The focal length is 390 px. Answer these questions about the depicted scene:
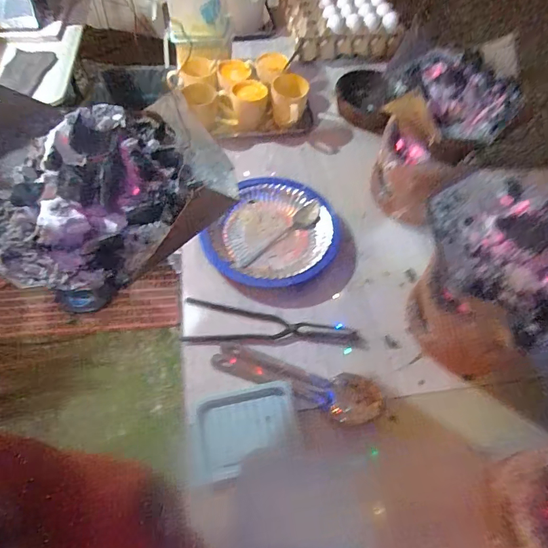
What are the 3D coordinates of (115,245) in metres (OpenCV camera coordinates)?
(-0.159, -0.028, 0.394)

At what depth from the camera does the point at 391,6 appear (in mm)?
1016

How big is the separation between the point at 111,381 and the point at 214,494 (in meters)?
0.994

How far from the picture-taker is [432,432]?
0.561 meters

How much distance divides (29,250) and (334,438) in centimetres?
44.8

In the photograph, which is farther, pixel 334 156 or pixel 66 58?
pixel 66 58

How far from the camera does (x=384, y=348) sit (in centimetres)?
65.5

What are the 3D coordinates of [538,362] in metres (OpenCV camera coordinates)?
(0.394, 0.132, 0.587)

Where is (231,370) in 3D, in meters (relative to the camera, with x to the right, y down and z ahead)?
(-0.068, 0.153, 0.624)

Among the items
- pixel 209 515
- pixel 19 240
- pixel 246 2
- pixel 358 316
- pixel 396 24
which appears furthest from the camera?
pixel 246 2

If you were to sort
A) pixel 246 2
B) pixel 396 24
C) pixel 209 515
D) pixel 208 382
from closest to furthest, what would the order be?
pixel 209 515 < pixel 208 382 < pixel 396 24 < pixel 246 2

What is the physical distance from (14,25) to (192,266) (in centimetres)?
104.3

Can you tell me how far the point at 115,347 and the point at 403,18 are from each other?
4.472 feet

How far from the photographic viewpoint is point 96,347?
1.434 meters

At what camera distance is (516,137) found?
0.579 m

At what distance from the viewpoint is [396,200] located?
2.475 ft

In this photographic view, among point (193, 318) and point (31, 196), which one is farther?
point (193, 318)

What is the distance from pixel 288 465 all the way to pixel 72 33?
1.268m

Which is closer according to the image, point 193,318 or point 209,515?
point 209,515

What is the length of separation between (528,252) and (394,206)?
33.8 centimetres

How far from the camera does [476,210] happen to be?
520mm

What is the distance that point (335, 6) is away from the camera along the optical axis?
103.5cm

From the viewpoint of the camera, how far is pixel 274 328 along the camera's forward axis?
2.167 feet
